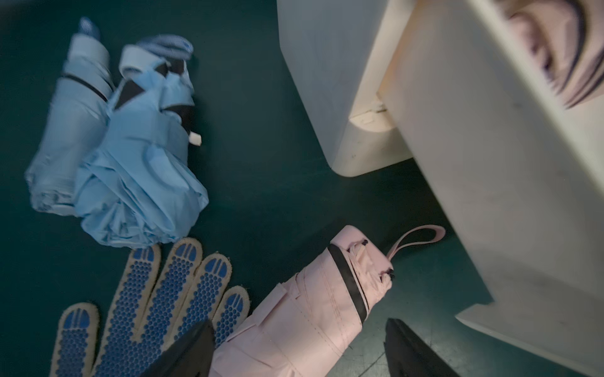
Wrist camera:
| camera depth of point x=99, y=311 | 184 mm |
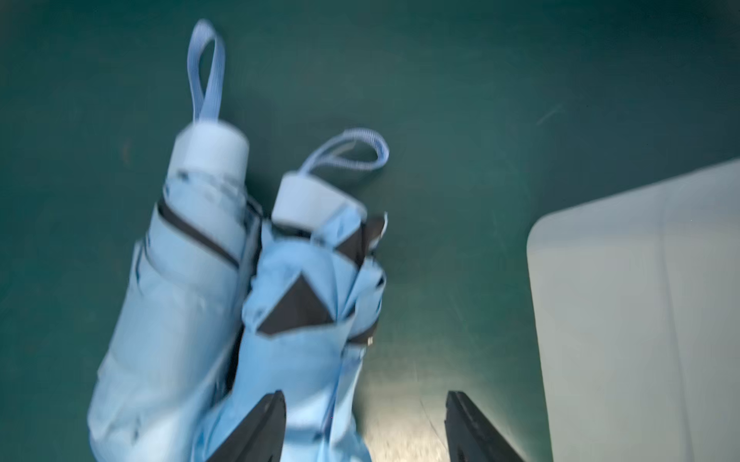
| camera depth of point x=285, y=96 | 172 mm |
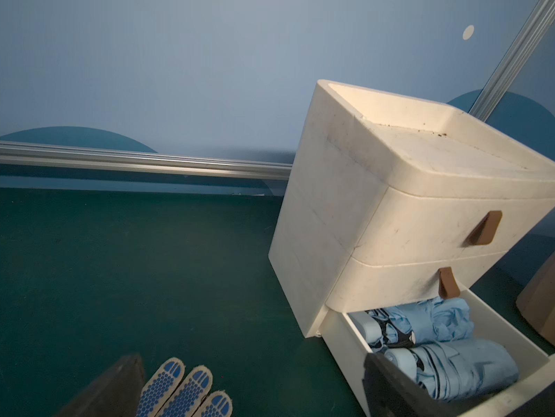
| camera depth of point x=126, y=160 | 444 mm |
